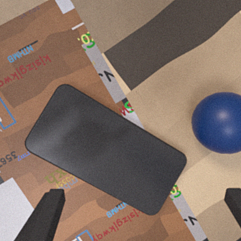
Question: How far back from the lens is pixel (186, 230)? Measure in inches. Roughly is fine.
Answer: 9 in.

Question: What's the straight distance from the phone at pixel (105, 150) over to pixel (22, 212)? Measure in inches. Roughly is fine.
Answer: 4 in.

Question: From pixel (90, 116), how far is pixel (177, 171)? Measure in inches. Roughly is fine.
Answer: 4 in.

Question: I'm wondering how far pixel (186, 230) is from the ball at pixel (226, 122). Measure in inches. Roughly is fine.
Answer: 5 in.

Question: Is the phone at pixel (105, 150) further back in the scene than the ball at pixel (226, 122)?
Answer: Yes.

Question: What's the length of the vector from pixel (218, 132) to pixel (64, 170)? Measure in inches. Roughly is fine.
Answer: 5 in.

